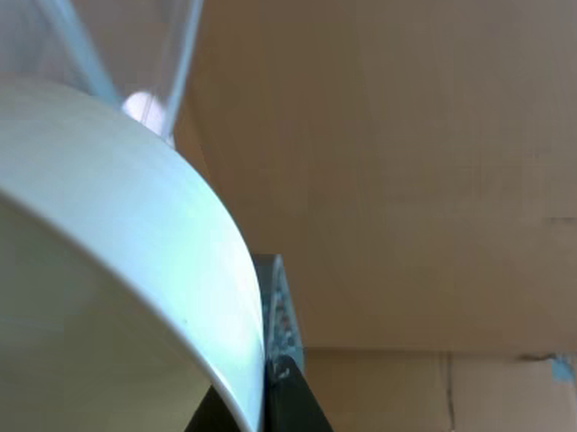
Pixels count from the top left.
The point at (x=251, y=72) is at a depth of 0.610 m.
Between the point at (x=355, y=362) and the point at (x=229, y=391), the one lying at greater depth is the point at (x=355, y=362).
Measured in 3D, the distance from the point at (x=251, y=72) to the point at (x=258, y=263) is 0.273 m.
Along the camera's viewing axis, the point at (x=446, y=412) is 1.257 m out.
Between the point at (x=258, y=263) and the point at (x=191, y=28), the object deeper in the scene is the point at (x=258, y=263).
The camera depth at the point at (x=413, y=158) is 0.717 m.
